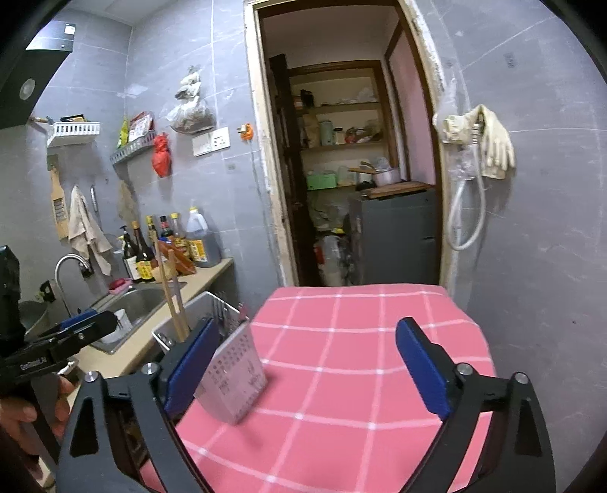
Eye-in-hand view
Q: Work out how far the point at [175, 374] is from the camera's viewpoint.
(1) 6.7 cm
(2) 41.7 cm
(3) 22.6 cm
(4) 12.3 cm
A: (1) 6.7 cm
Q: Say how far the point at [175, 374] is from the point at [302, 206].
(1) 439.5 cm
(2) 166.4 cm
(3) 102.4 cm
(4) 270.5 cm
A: (2) 166.4 cm
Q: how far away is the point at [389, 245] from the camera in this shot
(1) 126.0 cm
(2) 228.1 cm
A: (1) 126.0 cm
